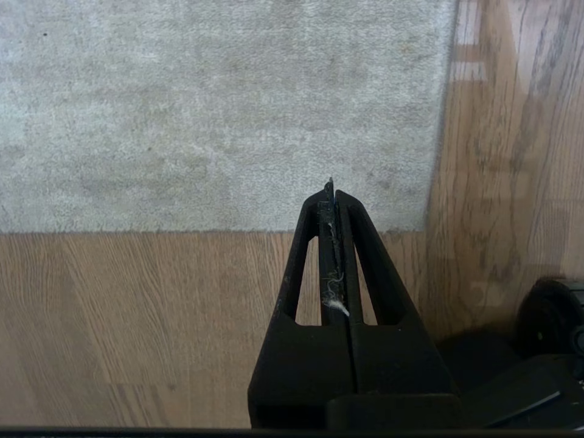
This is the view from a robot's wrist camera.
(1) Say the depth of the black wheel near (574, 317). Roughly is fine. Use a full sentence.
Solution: The distance from the camera to the black wheel near (574, 317) comes out to 44 centimeters.
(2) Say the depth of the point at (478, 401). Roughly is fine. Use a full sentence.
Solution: The distance from the camera to the point at (478, 401) comes out to 37 centimeters.
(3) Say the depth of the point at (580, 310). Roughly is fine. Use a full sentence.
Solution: The distance from the camera to the point at (580, 310) comes out to 44 centimeters.
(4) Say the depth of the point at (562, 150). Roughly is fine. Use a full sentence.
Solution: The distance from the camera to the point at (562, 150) comes out to 46 centimeters.
